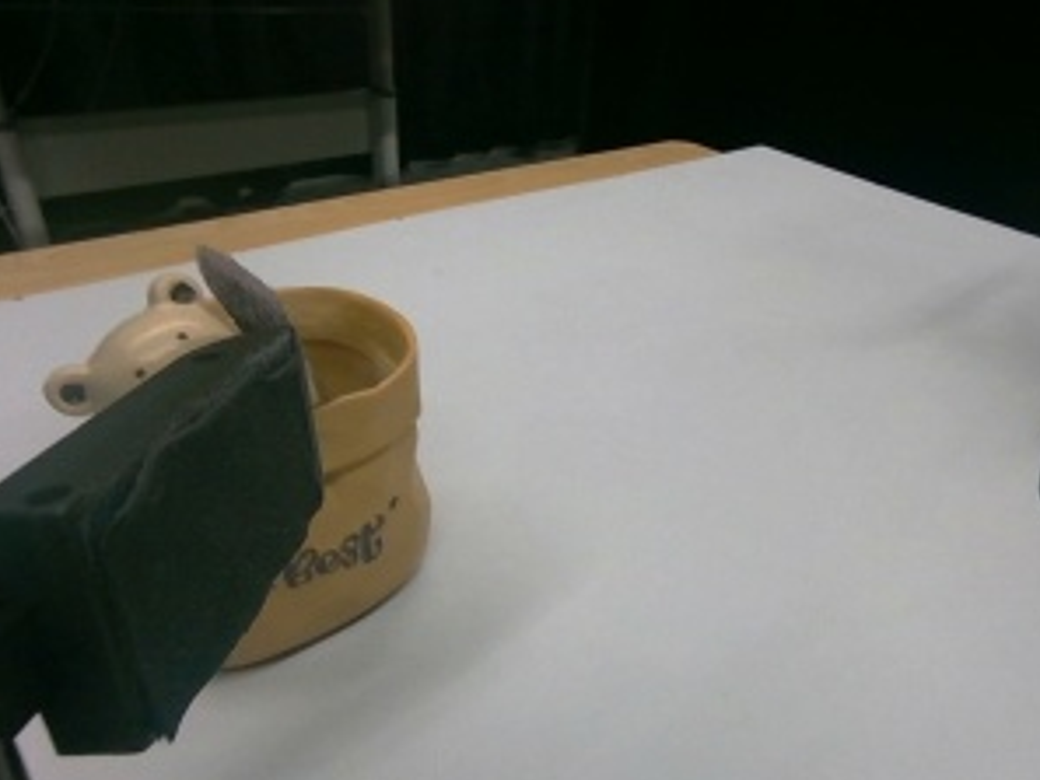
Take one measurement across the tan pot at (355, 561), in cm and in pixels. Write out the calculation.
Physical size ≈ 9.6 cm
Edges: (320, 638), (371, 302)
Size in pixels = √((371 - 320)² + (638 - 302)²) = 340 px
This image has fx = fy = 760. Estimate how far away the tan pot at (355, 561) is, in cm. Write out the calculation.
Depth = focal length × physical size / size in pixels = 760 × 9.6 / 340 = 21.5 cm
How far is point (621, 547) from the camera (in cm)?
26.1
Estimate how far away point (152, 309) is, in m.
0.156
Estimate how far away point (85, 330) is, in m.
0.331
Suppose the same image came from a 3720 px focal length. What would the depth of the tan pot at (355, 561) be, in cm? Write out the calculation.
Depth = focal length × physical size / size in pixels = 3720 × 9.6 / 340 = 105.0 cm
